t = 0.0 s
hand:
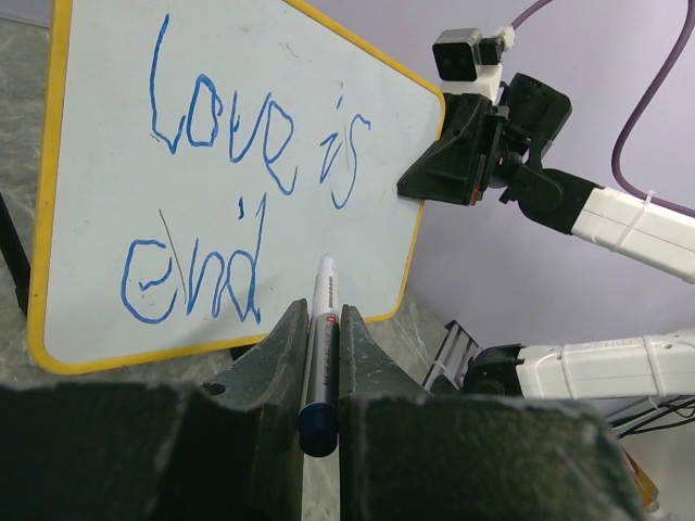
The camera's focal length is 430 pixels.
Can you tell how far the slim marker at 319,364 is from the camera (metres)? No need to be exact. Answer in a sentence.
It's 0.11 m away.
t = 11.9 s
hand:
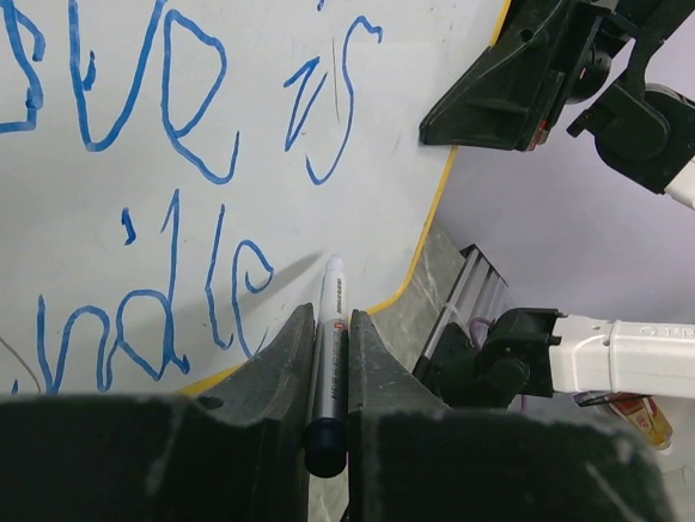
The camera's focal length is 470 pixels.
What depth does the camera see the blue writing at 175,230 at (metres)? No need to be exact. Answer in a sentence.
The camera is 0.16 m from the blue writing at 175,230.
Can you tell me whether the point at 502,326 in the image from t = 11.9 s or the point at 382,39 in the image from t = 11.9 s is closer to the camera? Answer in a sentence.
The point at 382,39 in the image from t = 11.9 s is closest.
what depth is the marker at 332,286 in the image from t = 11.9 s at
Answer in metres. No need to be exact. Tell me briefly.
Roughly 0.18 m.
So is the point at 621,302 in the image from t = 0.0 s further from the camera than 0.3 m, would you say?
Yes.
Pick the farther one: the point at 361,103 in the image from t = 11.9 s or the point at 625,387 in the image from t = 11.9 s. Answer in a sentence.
That's the point at 625,387 in the image from t = 11.9 s.
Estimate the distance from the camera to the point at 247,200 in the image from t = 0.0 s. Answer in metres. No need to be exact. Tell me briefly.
Estimated at 0.25 m.
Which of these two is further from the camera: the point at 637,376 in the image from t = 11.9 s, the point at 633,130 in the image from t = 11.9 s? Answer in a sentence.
I think the point at 637,376 in the image from t = 11.9 s.
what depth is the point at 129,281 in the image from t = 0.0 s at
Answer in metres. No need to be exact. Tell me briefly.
0.21 m.
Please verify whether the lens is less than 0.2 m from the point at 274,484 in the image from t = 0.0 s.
Yes.
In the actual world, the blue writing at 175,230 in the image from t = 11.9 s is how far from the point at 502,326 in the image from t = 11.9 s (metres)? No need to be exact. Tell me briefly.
0.38 m or so.
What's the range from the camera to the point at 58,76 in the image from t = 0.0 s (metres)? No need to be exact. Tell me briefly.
0.17 m.
